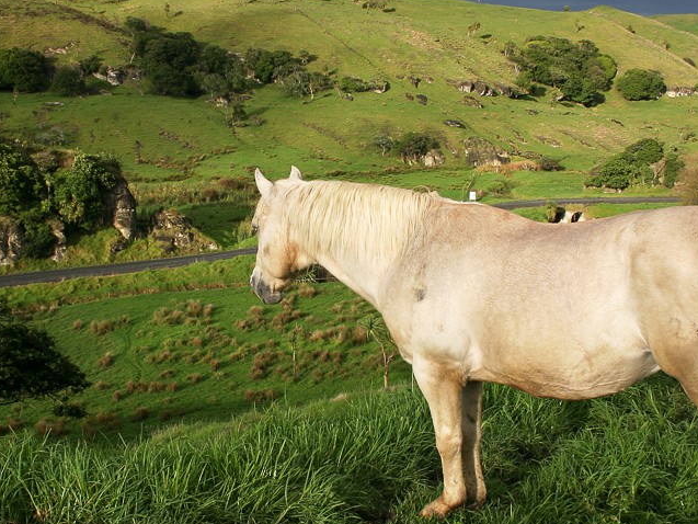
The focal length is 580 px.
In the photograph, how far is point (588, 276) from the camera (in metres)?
3.41

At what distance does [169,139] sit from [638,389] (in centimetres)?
7855

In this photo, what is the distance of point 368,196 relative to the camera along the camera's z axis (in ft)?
14.6

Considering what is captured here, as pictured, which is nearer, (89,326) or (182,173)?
(89,326)

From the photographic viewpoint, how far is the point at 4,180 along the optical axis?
4418 centimetres

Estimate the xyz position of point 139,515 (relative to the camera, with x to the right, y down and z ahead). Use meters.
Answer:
(-1.20, 1.45, 3.26)

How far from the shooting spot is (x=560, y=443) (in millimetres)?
4962

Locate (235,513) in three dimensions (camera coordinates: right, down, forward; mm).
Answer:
(-691, 1518, 3481)

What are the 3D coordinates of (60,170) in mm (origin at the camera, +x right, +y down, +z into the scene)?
(-24713, -7838, 48517)

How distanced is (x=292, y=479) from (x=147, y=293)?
39301 millimetres

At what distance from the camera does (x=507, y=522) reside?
11.8 feet

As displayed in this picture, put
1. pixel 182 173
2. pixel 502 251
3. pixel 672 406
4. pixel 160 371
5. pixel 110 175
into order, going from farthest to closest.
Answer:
1. pixel 182 173
2. pixel 110 175
3. pixel 160 371
4. pixel 672 406
5. pixel 502 251

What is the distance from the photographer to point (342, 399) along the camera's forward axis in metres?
8.30

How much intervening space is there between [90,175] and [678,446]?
49159 millimetres

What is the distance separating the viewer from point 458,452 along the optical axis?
13.1 feet

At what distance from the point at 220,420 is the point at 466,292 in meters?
21.5

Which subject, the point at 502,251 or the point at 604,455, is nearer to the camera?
the point at 502,251

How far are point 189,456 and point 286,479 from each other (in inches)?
26.6

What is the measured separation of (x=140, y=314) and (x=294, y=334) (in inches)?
429

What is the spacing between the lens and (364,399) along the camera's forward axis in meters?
6.04

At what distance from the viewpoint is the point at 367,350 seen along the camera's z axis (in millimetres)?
32568

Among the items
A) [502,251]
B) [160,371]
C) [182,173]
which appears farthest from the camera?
[182,173]

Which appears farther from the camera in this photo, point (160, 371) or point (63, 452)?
point (160, 371)
